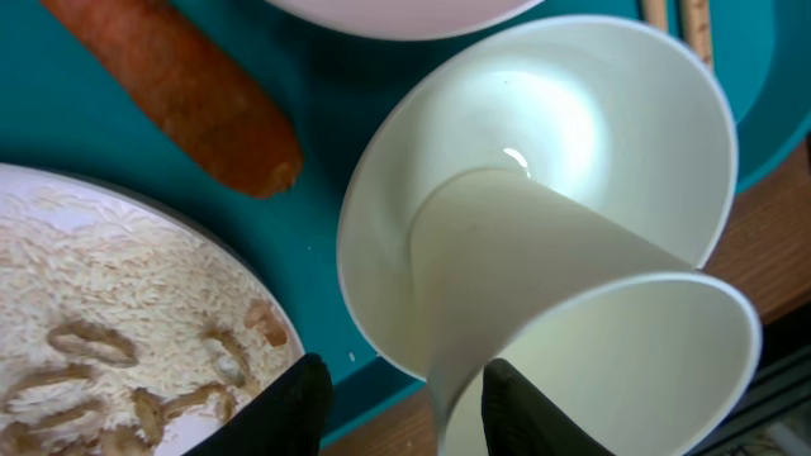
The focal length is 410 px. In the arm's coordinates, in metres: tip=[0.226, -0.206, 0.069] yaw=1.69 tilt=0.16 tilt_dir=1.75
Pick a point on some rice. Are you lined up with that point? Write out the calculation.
Rice: at (124, 272)
Where the gripper would land: (384, 286)
Offset right in the image ≈ -0.087 m
Offset up in the image ≈ -0.004 m
Image right, in the arm's axes = (cos(yaw), sin(yaw)) = (cos(1.69), sin(1.69)) = (-0.119, 0.993)
Image up, in the arm's axes = (-sin(yaw), cos(yaw)) = (-0.993, -0.119)
Move = offset right * image right + offset up * image up = -0.087 * (-0.119, 0.993) + (-0.004) * (-0.993, -0.119) = (0.014, -0.086) m
Target = tip + move = (0.226, -0.206) + (0.014, -0.086) = (0.240, -0.292) m
Length of the move = sqrt(0.014^2 + (-0.086)^2) = 0.087 m
Lined up (within 0.02 m)? 0.087 >= 0.02, so no
